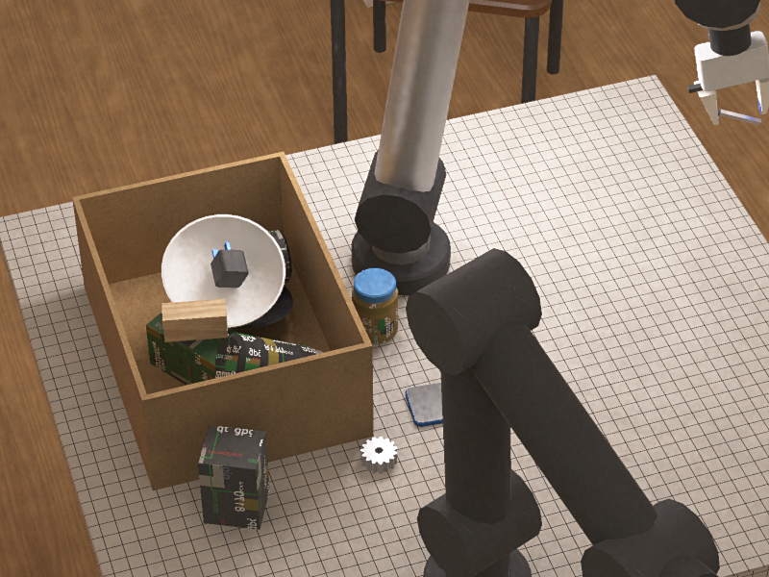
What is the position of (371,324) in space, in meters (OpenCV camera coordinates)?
(-0.018, 0.049, 3.067)

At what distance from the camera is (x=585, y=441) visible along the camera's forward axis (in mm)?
2421

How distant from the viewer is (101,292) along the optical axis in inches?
117.17

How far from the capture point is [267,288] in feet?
9.952

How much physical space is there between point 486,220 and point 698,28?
181.3 centimetres

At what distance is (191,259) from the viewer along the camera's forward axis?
304.8cm

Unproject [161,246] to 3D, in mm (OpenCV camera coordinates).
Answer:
(-314, -59, 3169)

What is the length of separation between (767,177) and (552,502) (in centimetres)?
185.5

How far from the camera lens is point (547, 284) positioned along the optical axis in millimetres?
3185

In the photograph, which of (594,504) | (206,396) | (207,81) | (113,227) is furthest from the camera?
(207,81)

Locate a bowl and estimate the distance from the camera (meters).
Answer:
(197, 272), 3.046 meters

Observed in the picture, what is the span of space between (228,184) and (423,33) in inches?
16.23

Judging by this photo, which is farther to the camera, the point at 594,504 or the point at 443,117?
the point at 443,117

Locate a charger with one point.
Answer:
(229,267)

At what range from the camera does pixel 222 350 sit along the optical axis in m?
2.937

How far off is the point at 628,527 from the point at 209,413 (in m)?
0.660

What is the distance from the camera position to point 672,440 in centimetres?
296.9

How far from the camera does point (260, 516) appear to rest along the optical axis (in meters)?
2.859

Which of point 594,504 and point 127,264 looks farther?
point 127,264
